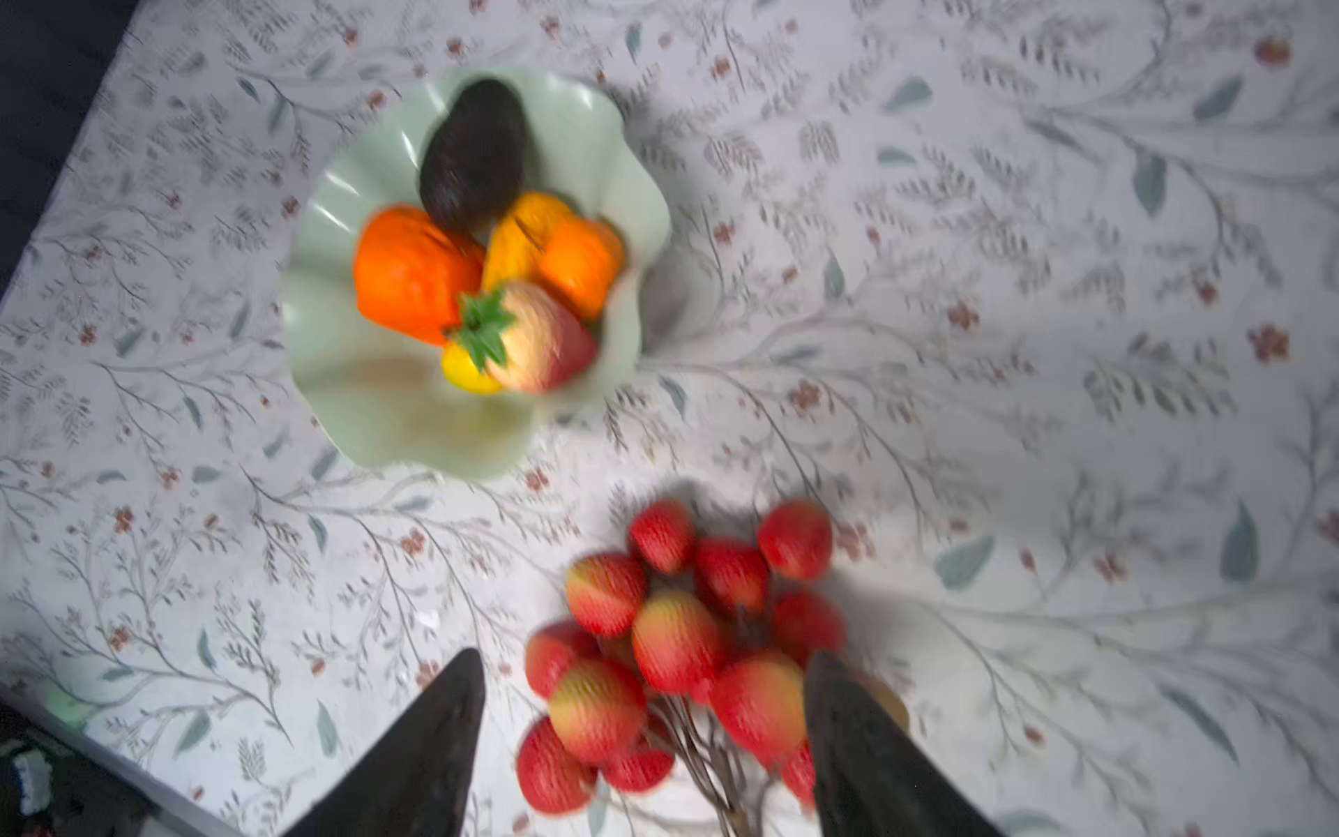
(1) Could you work out how the small orange at (583, 251) must move to reach the avocado at (476, 146), in terms of the camera's left/right, up/down and forward/back? Answer in inches.
Solution: 2.2 inches left; 2.1 inches up; 0.2 inches forward
(2) Would a 3.7 inches gap between the fingers be too small for the avocado?
Solution: no
